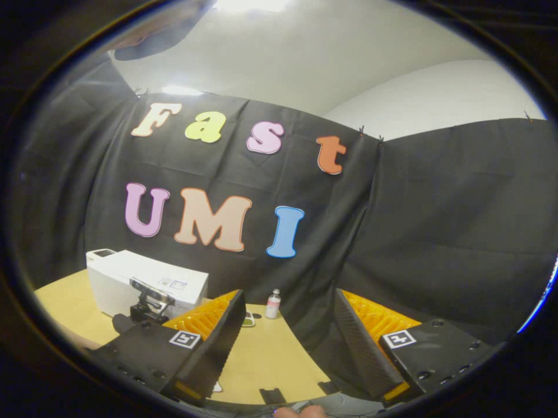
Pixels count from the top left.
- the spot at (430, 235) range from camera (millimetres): 628
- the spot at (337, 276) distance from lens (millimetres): 1071
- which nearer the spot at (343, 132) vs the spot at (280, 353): spot at (280, 353)
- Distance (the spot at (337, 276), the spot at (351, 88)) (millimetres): 2440
